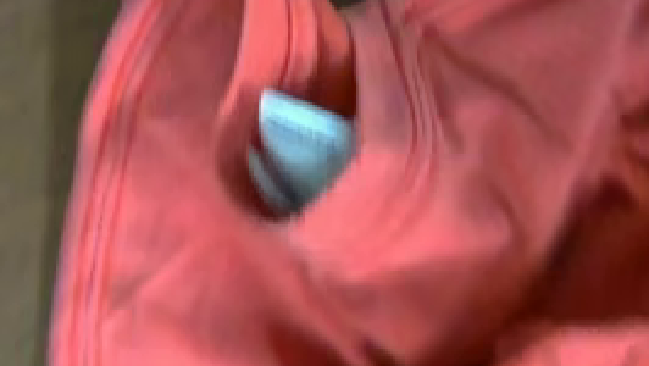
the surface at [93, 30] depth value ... 224 mm
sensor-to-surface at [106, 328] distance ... 211 mm
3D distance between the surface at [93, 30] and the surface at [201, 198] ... 56 mm
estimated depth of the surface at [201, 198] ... 215 mm
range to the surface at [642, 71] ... 239 mm
